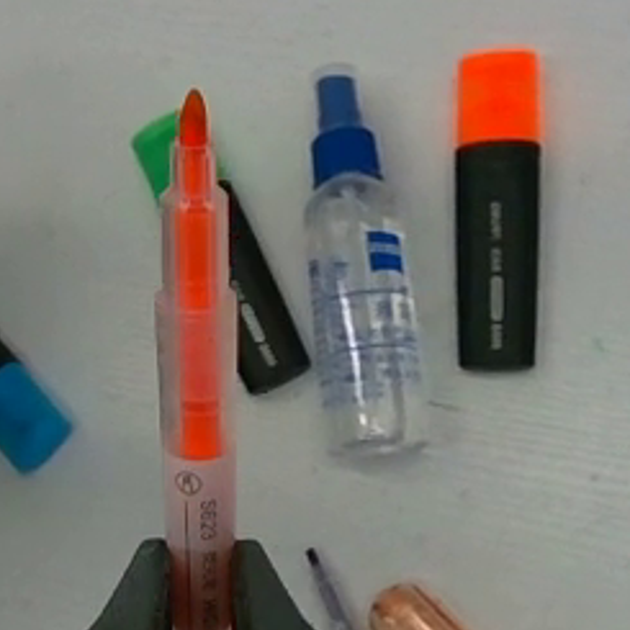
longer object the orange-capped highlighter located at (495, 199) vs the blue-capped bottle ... the blue-capped bottle
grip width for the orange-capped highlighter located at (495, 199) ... 2.6 centimetres
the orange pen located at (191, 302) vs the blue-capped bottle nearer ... the orange pen
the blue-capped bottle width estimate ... 3.2 centimetres
